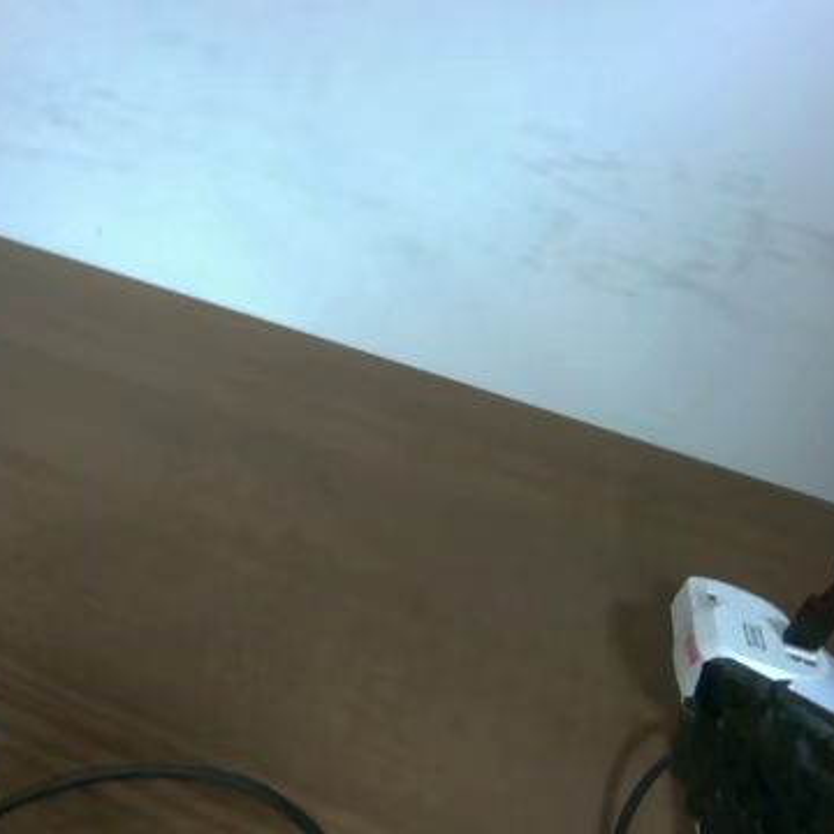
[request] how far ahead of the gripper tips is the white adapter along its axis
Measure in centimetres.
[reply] The white adapter is 21.4 centimeters ahead.
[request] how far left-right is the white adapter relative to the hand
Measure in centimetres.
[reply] Just about 18.5 centimeters to the right.
